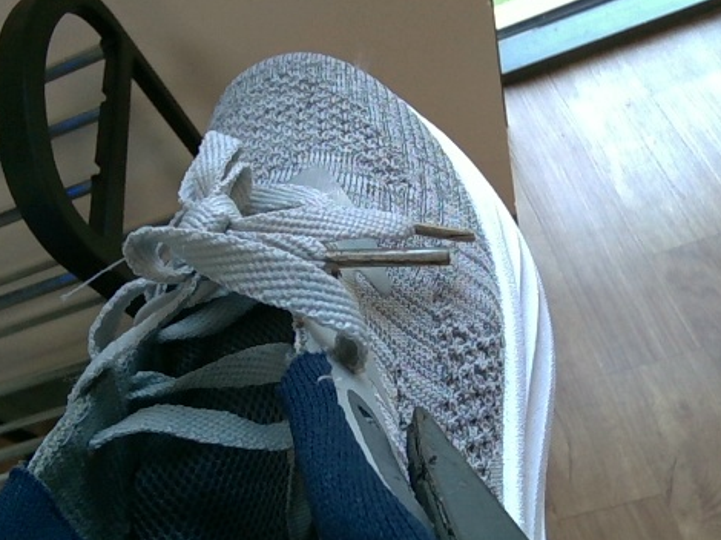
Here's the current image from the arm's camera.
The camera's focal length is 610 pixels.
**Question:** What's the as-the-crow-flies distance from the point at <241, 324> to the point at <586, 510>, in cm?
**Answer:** approx. 59.8 centimeters

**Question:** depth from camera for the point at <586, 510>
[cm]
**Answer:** approx. 61.0 centimeters

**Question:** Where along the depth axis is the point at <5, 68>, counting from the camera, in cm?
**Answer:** approx. 25.0 centimeters

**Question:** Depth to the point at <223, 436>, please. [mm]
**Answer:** approx. 106 millimeters

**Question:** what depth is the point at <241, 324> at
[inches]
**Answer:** approx. 4.7 inches

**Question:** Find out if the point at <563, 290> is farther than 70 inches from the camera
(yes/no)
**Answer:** no

